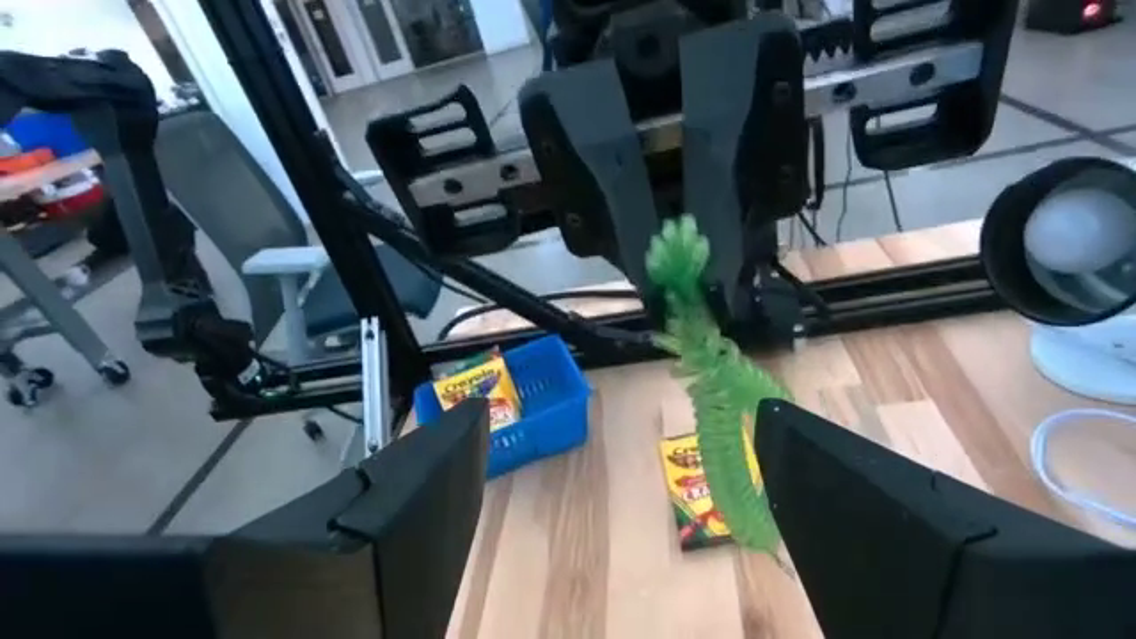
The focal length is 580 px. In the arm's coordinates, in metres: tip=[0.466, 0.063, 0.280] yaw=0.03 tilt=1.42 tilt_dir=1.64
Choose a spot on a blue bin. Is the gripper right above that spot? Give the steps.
Blue bin: pixel (551, 432)
Going straight down, the gripper lands: below the picture
Offset right in the picture ≈ -0.093 m
Offset up in the picture ≈ 0.308 m
Picture right, in the arm's axes = (cos(yaw), sin(yaw)) = (cos(0.03), sin(0.03)) = (1.000, 0.030)
Picture up, in the arm's axes = (-sin(yaw), cos(yaw)) = (-0.030, 1.000)
Move = offset right * picture right + offset up * picture up = -0.093 * (1.000, 0.030) + 0.308 * (-0.030, 1.000) = (-0.102, 0.305) m
Target = tip + move = (0.466, 0.063) + (-0.102, 0.305) = (0.364, 0.368) m
Distance to move = sqrt((-0.102)^2 + 0.305^2) = 0.322 m
Lined up (within 0.02 m)? 0.322 >= 0.02, so no
